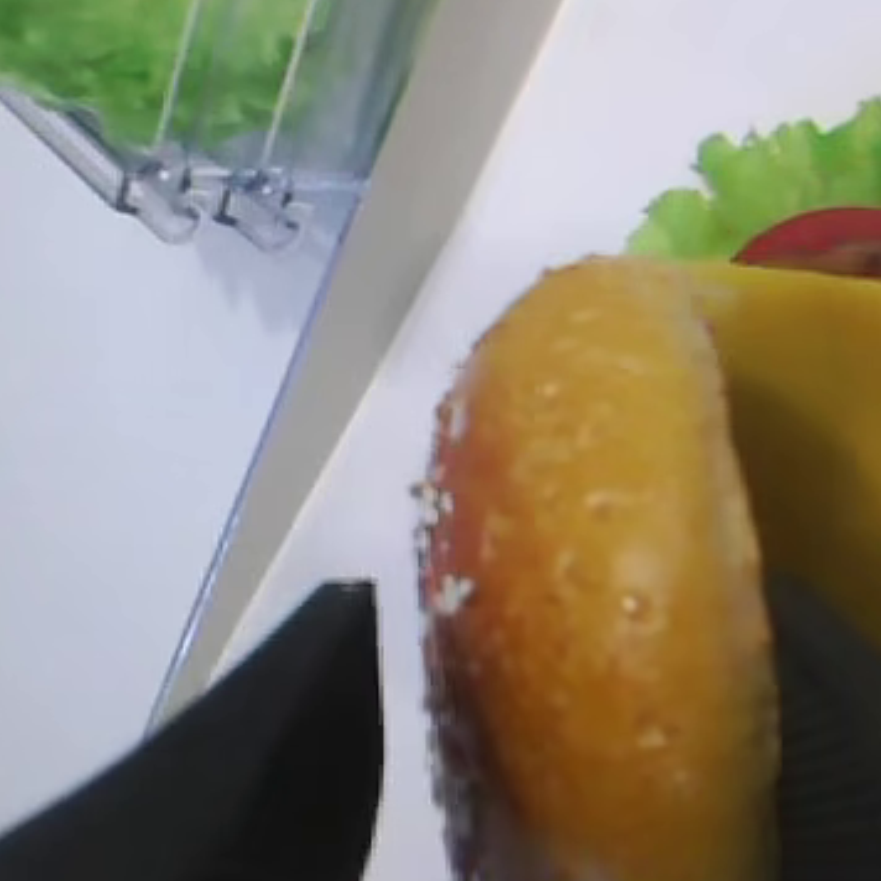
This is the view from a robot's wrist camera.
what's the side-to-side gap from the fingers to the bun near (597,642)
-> Right 0.3 centimeters
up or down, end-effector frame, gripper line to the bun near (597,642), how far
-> Up 1.8 centimeters
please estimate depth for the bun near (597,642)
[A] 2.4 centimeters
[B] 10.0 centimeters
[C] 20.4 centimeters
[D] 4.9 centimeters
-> B
